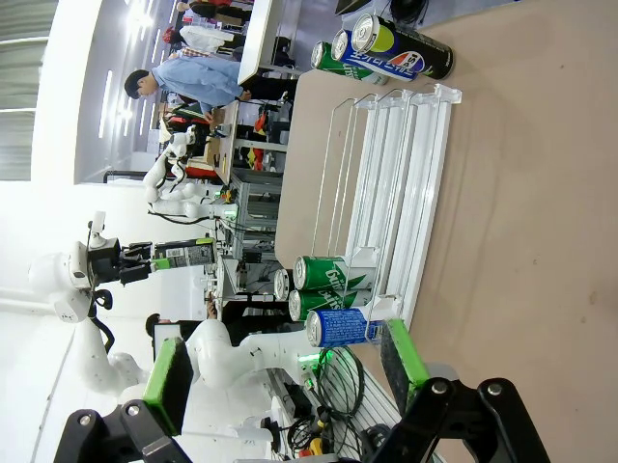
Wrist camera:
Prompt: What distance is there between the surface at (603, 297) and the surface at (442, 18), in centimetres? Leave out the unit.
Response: 181.3

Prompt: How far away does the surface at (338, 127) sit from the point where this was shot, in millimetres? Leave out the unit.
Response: 755

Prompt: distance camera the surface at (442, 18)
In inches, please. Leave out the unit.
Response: 59.5

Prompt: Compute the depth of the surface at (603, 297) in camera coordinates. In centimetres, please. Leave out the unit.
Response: 23.4

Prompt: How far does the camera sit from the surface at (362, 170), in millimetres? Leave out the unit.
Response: 637

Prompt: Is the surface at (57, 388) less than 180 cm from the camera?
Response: no

